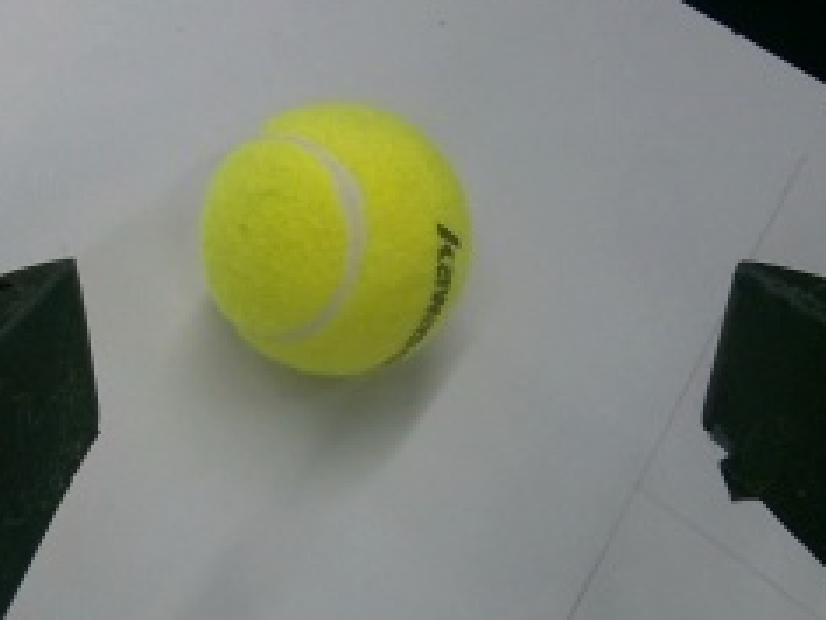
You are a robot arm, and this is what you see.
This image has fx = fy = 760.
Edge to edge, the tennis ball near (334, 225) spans 6.1 cm.
